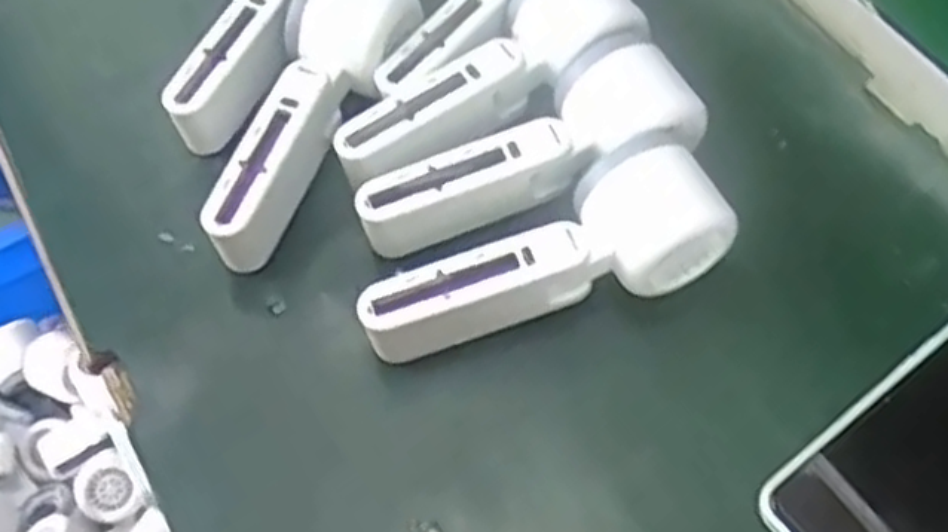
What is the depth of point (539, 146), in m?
0.440
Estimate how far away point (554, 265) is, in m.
0.407
